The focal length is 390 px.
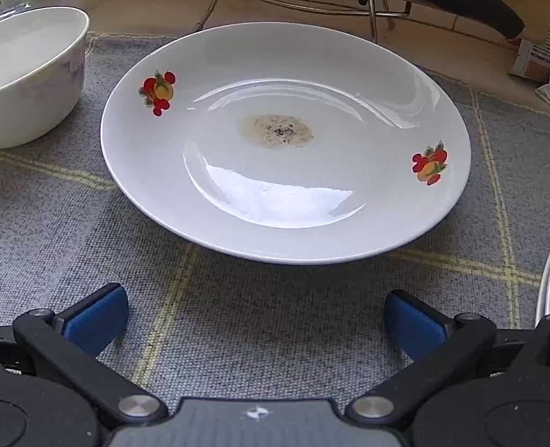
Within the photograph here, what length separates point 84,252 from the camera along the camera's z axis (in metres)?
0.155

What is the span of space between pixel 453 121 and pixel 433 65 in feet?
0.418

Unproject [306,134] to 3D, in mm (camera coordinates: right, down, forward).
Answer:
(17, -46, 204)

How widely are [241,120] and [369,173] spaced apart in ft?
0.240

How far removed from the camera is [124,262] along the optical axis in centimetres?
15.3

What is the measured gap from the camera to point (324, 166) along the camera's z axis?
0.190 meters

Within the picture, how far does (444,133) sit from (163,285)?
148 mm

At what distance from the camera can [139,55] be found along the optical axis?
256mm

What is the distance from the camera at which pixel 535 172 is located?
210mm

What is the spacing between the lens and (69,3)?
0.316 metres

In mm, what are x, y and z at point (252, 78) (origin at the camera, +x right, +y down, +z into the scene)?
(-13, -86, 227)

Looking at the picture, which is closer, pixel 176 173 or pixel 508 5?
pixel 176 173

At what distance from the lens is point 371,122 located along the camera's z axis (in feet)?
0.692

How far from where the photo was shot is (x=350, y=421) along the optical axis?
0.171ft

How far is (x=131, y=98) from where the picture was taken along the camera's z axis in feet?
0.603

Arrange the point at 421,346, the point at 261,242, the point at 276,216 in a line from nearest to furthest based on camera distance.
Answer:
the point at 421,346, the point at 261,242, the point at 276,216

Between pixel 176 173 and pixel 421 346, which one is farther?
pixel 176 173

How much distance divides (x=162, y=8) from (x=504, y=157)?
0.309 m

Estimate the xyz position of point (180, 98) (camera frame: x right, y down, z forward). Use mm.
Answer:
(-52, -68, 210)

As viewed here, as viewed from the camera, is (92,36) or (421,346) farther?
(92,36)

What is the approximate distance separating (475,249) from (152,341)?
0.470 feet

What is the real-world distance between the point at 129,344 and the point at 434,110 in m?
0.181

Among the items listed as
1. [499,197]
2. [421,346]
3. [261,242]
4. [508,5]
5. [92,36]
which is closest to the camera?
[421,346]
